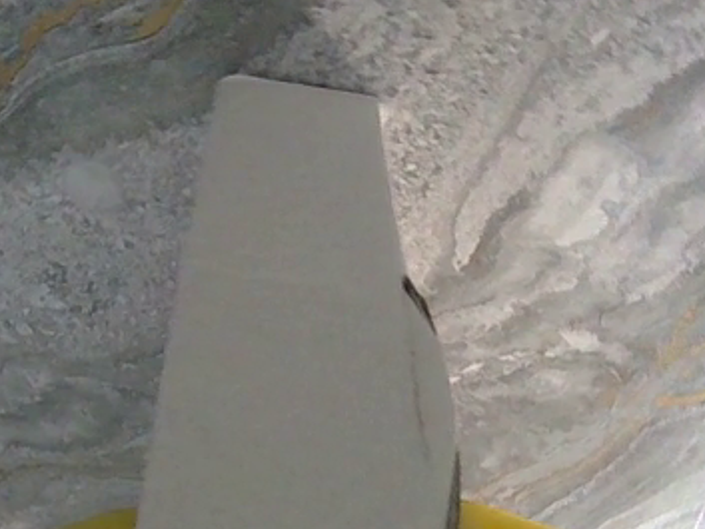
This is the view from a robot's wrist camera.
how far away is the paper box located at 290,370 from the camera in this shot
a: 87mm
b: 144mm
a

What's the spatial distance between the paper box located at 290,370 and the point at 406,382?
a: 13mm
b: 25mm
a

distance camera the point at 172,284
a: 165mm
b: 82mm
a

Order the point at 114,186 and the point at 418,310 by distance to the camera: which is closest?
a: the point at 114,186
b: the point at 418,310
b

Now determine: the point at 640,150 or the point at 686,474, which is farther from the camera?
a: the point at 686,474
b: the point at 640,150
a

